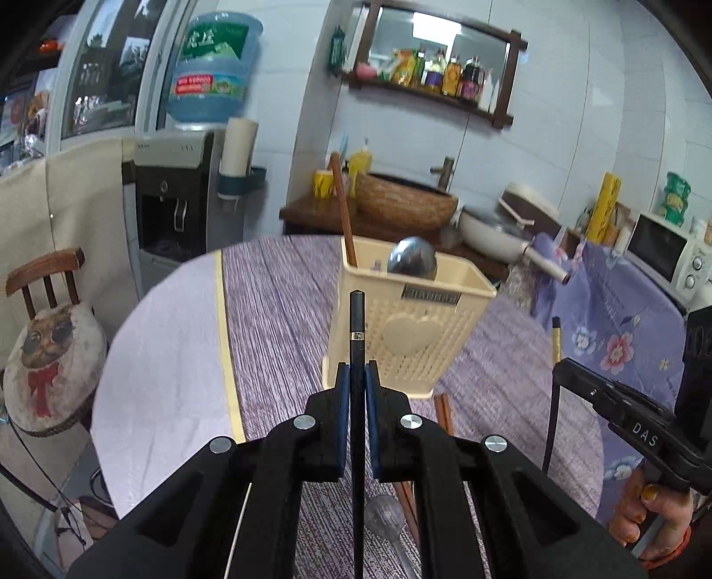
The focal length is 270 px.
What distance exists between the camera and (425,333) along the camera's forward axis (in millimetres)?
241

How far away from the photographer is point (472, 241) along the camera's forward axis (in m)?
0.834

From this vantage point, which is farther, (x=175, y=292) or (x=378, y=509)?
(x=175, y=292)

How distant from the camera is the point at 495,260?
2.734ft

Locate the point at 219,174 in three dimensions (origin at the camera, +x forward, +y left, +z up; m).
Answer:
(0.645, 0.389, 0.352)

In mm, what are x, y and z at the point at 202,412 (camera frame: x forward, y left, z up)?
(221, 152, -112)

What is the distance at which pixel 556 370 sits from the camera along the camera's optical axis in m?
0.153

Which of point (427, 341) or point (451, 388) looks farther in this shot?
point (451, 388)

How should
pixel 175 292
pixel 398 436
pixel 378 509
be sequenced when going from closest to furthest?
pixel 398 436
pixel 378 509
pixel 175 292

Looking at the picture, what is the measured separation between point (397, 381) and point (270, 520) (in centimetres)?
25.3

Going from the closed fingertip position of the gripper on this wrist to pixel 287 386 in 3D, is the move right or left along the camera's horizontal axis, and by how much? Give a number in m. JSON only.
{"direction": "left", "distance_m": 0.075}

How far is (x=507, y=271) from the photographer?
822 millimetres

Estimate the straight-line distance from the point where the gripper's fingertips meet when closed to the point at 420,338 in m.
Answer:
0.128

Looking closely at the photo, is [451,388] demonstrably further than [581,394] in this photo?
Yes

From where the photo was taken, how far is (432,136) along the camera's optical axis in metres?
1.021

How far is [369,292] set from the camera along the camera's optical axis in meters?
0.213

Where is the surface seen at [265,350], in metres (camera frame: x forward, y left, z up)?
(0.316, 0.112, -0.062)

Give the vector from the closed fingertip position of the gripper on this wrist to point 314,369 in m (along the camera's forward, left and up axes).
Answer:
(0.179, 0.049, -0.047)

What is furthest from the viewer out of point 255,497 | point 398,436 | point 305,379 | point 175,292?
point 175,292

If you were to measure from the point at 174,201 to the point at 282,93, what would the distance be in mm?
490

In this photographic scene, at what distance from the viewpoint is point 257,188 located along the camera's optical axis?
766 mm

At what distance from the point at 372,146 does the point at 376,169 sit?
113mm

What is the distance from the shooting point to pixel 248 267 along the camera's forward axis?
467mm

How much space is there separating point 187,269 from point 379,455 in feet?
1.535

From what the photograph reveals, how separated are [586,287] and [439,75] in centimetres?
104.9

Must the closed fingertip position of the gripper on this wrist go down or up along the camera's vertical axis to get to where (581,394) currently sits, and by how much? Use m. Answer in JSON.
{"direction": "down", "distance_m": 0.030}

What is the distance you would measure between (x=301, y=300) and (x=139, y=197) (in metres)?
0.740
